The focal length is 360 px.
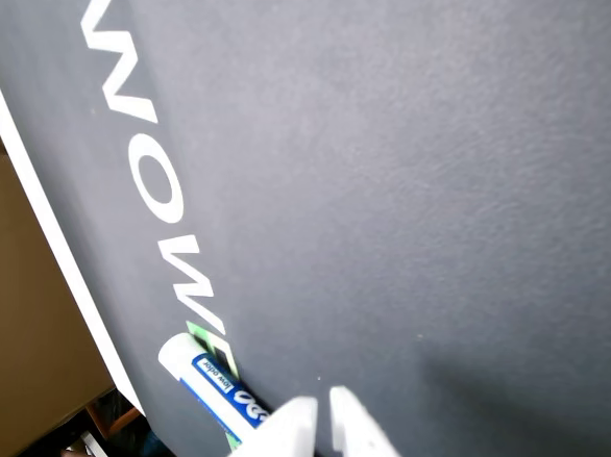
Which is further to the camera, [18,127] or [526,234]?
[18,127]

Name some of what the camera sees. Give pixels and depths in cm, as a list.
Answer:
- mat [415,188]: 7.6 cm
- marker [222,389]: 16.6 cm

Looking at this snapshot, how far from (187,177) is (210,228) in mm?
21

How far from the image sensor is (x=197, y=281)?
0.166 meters

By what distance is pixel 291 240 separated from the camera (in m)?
0.110

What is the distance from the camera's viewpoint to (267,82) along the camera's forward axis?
93mm

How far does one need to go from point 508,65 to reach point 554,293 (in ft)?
0.134

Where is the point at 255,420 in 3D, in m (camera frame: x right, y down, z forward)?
(-0.022, 0.084, 0.157)

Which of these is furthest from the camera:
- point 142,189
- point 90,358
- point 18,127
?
point 90,358

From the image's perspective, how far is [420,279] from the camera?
84 mm

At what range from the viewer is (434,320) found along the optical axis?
86 millimetres

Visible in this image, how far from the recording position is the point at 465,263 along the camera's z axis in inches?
2.96

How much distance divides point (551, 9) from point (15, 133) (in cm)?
35.7

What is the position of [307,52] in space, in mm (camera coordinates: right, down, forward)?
(0, -39, 82)

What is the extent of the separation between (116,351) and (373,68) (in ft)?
1.188

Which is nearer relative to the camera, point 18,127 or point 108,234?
point 108,234

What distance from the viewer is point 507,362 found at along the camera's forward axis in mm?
77

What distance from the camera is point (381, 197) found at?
8.3 centimetres
